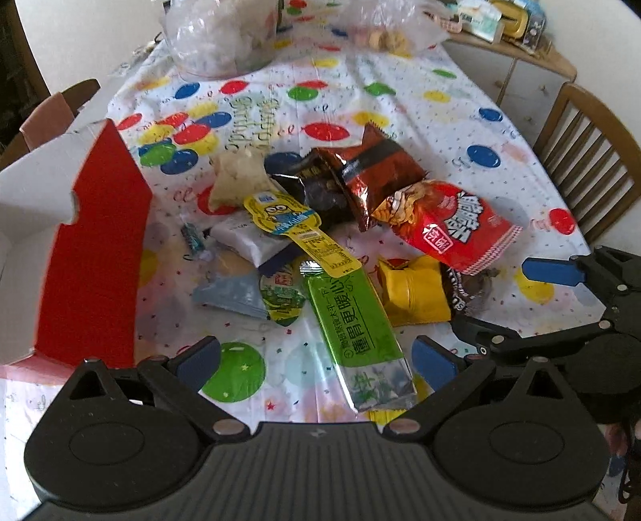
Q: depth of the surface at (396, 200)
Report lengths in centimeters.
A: 23.4 centimeters
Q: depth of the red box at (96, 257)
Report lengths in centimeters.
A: 17.6 centimeters
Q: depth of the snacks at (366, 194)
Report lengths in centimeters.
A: 24.2 centimeters
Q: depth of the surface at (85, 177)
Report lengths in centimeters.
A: 16.5 centimeters
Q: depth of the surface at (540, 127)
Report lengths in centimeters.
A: 74.8 centimeters
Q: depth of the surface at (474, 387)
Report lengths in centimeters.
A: 7.1 centimeters
